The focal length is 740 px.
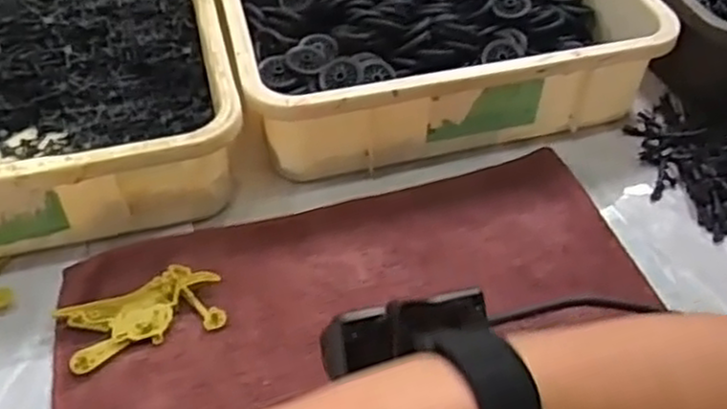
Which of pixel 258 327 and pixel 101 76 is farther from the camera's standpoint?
pixel 101 76

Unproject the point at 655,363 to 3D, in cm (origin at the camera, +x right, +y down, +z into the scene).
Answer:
(10.2, 5.5, 26.0)

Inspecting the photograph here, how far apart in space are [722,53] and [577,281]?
254 millimetres

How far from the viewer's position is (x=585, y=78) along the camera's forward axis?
1.923ft

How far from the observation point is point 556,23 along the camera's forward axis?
659 mm

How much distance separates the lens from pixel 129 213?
55.1cm

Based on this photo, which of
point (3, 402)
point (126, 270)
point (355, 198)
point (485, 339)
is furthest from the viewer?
point (355, 198)

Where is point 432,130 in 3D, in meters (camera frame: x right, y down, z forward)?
(0.056, -0.060, 0.594)

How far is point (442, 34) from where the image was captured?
2.094 feet

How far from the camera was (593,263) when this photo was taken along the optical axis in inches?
21.26

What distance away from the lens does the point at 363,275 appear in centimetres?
53.8

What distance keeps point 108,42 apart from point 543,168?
393 mm

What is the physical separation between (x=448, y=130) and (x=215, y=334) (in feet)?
0.79

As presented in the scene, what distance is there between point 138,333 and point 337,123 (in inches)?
7.98

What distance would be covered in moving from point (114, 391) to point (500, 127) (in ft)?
1.15

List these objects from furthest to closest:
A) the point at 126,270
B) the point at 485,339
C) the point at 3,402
the point at 126,270
the point at 3,402
the point at 485,339

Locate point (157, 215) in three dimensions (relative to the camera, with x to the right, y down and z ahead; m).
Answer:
(-0.152, 0.007, 0.560)

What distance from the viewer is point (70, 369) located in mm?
488

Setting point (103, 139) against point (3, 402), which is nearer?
point (3, 402)

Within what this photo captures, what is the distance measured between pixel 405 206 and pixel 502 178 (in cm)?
8.4

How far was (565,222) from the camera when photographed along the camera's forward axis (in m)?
0.56

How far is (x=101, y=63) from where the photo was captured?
649mm
